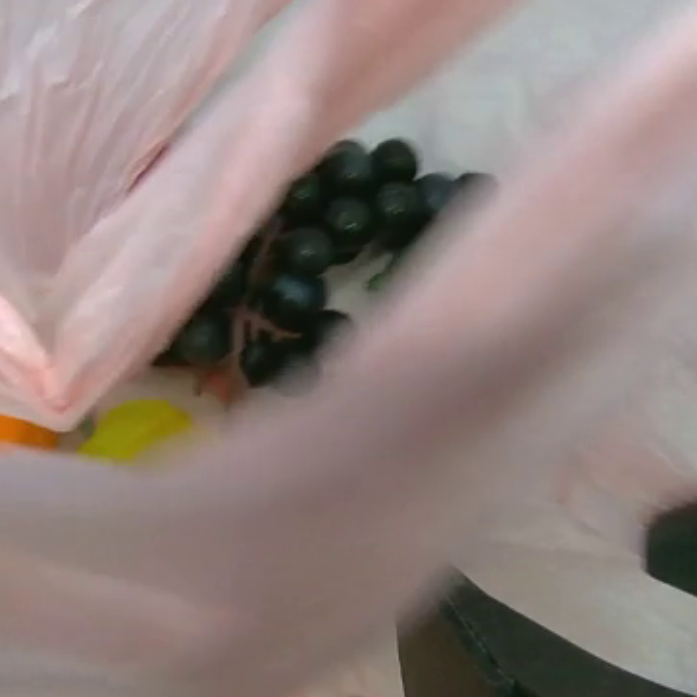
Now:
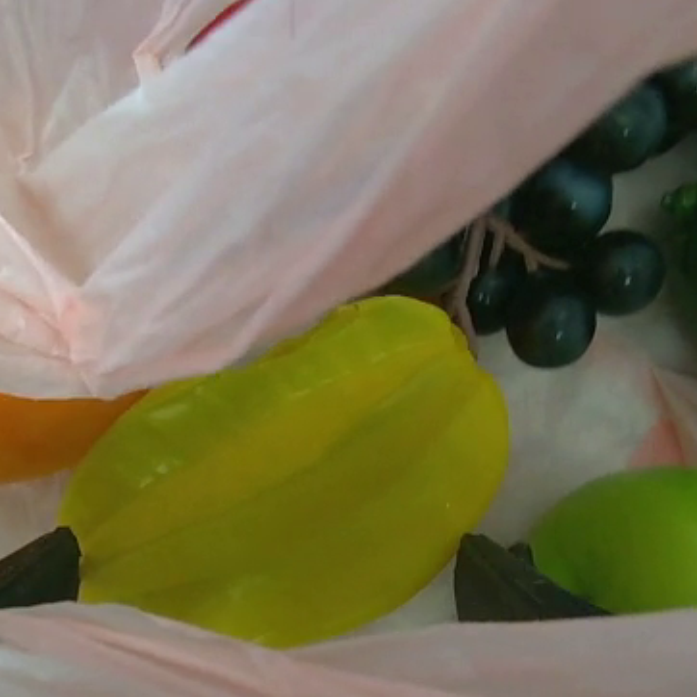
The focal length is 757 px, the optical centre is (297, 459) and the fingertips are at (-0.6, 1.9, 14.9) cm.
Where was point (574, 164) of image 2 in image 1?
[288, 275]
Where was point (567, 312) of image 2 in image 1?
[298, 361]
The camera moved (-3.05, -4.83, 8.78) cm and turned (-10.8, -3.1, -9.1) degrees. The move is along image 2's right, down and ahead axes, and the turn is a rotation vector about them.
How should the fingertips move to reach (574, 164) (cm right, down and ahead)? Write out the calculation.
In image 1: (288, 275)
Lens distortion: small
With the camera's turn undone = (288, 275) rotated by (10.8, 3.1, 9.1) degrees = (373, 119)
Shift in x = 373 - 574 = -201 px
Pixels from centre = 373 - 297 = 76 px
Depth = (focal length * move right - pixels from centre * move ahead) / shift = (757 * (-3.05) - 76 * 8.78) / (-201) = (-2308.85 - 667.28) / (-201) = -2976.13 / (-201) = 14.8 cm
Right of the camera = (x - centre x) * depth / focal length = (574 - 297) * 14.8 / 757 = 5.4 cm
Down from the camera = (y - centre y) * depth / focal length = (164 - 459) * 14.8 / 757 = -5.8 cm
Offset = (right, down, depth) - fingertips = (5.4, -5.8, 14.8) - (-0.6, 1.9, 14.9) = (6.0, -7.7, -0.1) cm
Between the fingers? no
